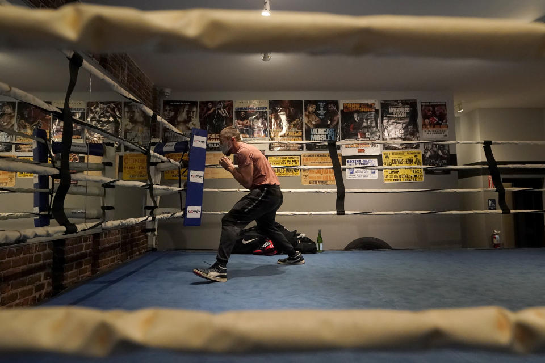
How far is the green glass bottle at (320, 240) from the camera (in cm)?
352.2
